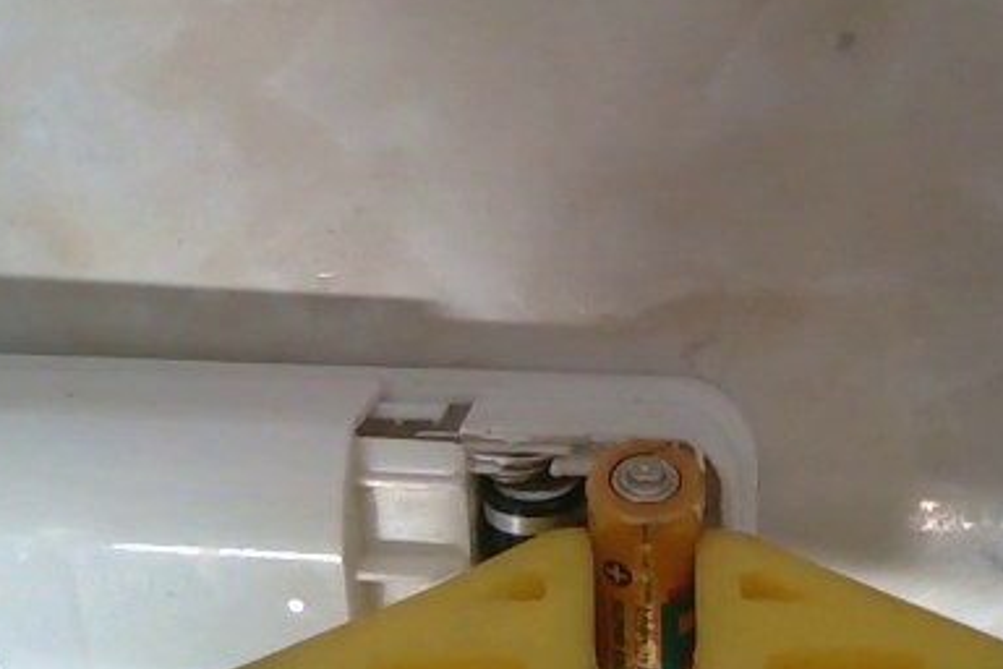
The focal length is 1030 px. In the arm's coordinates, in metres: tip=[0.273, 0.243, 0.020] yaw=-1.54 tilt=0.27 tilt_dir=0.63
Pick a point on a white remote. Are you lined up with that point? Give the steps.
White remote: at (90, 555)
Where the gripper would land: (644, 587)
Gap right in the picture ≈ -0.050 m
Gap up in the picture ≈ 0.003 m
Picture right, in the arm's axes = (cos(yaw), sin(yaw)) = (cos(-1.54), sin(-1.54)) = (0.031, -1.000)
Picture up, in the arm's axes = (-sin(yaw), cos(yaw)) = (1.000, 0.031)
Move = gap right × picture right + gap up × picture up = -0.050 × (0.031, -1.000) + 0.003 × (1.000, 0.031) = (0.001, 0.050) m
Target = tip + move = (0.273, 0.243) + (0.001, 0.050) = (0.274, 0.293) m
Length of the move = √(0.001² + 0.050²) = 0.050 m
Lined up (within 0.02 m)? 0.050 ≥ 0.02, so no
